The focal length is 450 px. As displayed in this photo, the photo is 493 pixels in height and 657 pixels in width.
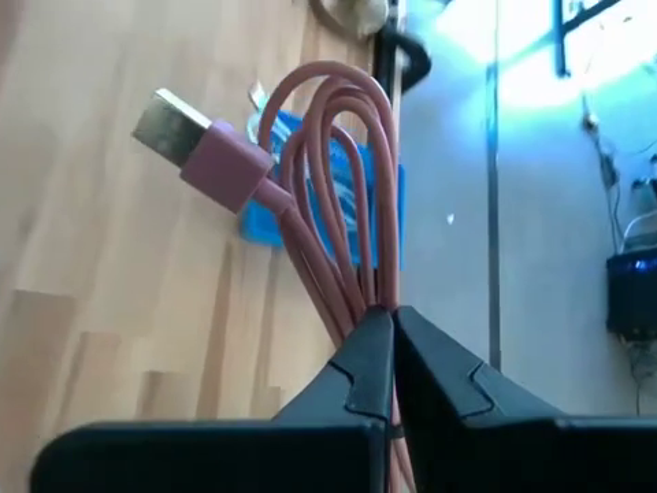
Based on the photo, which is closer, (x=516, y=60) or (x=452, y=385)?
(x=452, y=385)

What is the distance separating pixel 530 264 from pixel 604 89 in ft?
5.98

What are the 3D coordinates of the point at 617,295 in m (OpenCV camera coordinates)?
(1.711, 0.288, 2.504)

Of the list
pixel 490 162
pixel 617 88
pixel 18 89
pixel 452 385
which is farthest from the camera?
pixel 617 88

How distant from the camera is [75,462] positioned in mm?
36

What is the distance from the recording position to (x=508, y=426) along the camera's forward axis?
0.149 ft

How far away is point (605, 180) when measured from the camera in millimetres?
2808

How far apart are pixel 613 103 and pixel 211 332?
368.5 cm

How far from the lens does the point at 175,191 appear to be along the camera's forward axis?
377mm

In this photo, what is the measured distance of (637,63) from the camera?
138.18 inches

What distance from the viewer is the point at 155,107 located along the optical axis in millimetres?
99

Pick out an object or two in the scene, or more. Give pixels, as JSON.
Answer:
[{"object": "coiled pink USB cable", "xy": [325, 163]}]

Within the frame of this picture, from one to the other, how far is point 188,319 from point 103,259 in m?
0.08

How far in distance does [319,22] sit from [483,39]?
7.409ft

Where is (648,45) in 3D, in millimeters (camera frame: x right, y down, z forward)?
(2813, -1767, 3701)

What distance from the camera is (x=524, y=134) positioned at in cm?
239.1

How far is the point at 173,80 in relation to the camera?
0.40m

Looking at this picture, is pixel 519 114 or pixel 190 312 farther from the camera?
pixel 519 114
